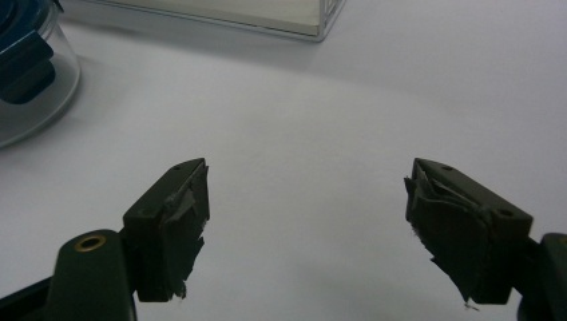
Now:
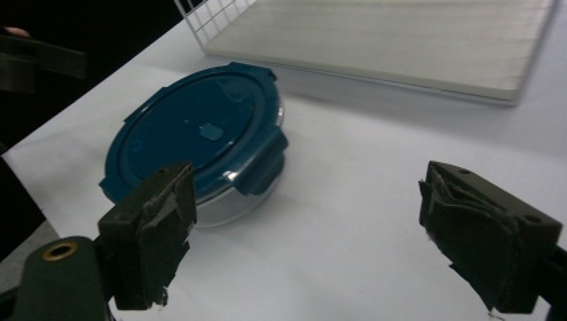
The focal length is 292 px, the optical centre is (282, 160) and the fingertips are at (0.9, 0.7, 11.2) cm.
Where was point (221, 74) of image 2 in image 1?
out of view
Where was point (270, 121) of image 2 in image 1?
[27, 21]
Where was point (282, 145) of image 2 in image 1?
[47, 53]
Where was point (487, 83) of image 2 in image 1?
[298, 19]
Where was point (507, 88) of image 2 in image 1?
[314, 24]
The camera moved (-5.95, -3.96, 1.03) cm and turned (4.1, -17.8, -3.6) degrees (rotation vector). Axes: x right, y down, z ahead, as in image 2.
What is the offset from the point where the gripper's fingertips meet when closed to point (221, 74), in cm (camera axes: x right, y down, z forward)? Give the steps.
Match in image 1: out of view, so can't triangulate
Estimated depth ≈ 25.8 cm
Right of the camera = (x − centre x) × depth / focal length = (221 − 282) × 25.8 / 292 = -5.4 cm
Down from the camera = (y − centre y) × depth / focal length = (74 − 160) × 25.8 / 292 = -7.6 cm
Offset = (right, down, depth) − fingertips = (-5.4, -7.6, 25.8) − (0.9, 0.7, 11.2) = (-6.3, -8.3, 14.6) cm
Would closing now pinch that exact spot? no
